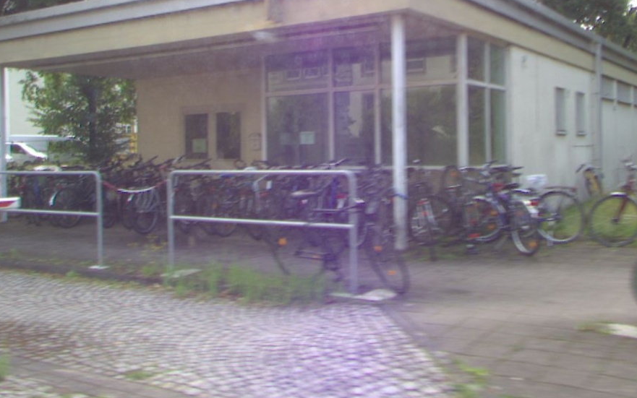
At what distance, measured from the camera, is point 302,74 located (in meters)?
12.2

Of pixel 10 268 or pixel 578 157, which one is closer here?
pixel 10 268

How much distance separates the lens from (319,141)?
1207 centimetres

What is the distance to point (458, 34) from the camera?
1058 cm

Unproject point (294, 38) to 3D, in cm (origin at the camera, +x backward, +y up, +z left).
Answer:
(-1047, 231, 36)

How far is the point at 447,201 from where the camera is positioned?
32.0 feet

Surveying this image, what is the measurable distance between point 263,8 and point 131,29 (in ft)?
9.06

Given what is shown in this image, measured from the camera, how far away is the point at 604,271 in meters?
7.74

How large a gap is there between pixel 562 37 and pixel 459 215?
6897 mm

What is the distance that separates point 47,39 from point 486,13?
307 inches

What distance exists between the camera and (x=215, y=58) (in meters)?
13.3

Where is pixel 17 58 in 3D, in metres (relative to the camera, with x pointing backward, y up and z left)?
(-13.37, 2.57, 5.68)

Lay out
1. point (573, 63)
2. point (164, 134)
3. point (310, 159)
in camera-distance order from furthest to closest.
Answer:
point (164, 134) → point (573, 63) → point (310, 159)

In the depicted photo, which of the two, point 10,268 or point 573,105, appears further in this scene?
point 573,105

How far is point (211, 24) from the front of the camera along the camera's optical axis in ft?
34.8

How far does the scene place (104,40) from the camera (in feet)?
39.2

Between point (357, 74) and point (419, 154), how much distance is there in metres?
2.18

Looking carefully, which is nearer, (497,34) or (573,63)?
(497,34)

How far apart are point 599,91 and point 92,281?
42.1 ft

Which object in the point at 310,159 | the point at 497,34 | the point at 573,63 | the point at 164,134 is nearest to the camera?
the point at 497,34

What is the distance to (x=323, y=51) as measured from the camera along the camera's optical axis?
475 inches

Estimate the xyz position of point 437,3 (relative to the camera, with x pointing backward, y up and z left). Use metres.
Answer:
(-9.37, 2.53, -1.61)

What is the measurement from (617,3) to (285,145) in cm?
1404
